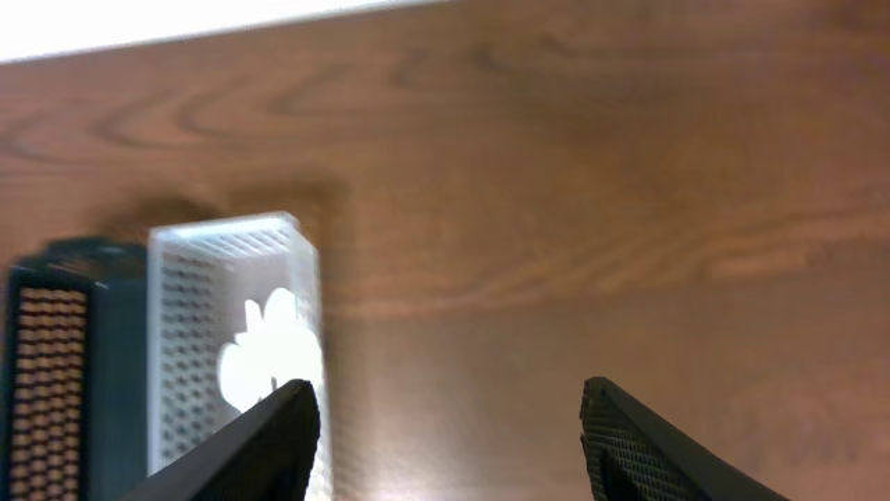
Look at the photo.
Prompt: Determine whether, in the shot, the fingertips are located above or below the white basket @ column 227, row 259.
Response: Below.

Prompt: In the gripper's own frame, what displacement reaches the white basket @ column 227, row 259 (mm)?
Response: 219 left, 129 down, 337 forward

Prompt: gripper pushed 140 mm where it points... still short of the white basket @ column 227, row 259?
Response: Yes.

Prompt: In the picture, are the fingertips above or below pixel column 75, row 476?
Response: Above.

